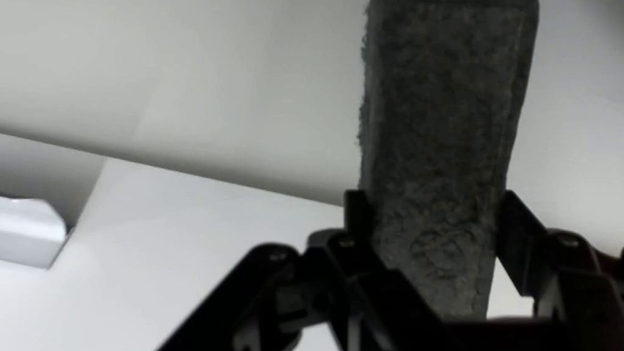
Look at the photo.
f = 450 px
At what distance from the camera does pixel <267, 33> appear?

About 12.9 inches.

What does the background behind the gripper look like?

It is made up of plain, smooth white and pale grey surfaces.

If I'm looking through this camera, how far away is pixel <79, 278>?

About 13.8 inches.

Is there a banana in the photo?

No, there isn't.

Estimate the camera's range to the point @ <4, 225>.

About 14.7 inches.

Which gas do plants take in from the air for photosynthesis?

Carbon dioxide

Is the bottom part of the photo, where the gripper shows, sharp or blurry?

Somewhat blurry

